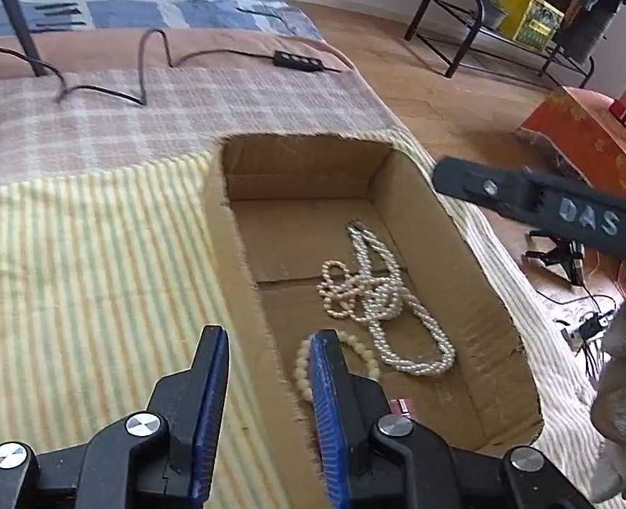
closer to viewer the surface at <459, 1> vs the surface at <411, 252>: surface at <411, 252>
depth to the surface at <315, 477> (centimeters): 18.2
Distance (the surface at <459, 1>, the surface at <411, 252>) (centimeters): 191.5
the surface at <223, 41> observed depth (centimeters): 51.5
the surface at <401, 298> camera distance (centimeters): 33.1
